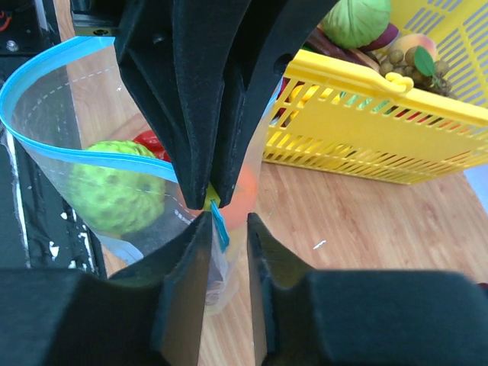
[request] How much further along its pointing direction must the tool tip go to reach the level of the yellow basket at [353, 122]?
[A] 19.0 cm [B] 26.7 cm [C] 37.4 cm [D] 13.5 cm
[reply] [A] 19.0 cm
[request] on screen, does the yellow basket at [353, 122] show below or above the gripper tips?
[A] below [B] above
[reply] [B] above
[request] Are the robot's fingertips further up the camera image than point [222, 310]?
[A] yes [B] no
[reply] [A] yes
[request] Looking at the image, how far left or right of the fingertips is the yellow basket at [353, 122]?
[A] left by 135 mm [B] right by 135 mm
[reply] [B] right by 135 mm
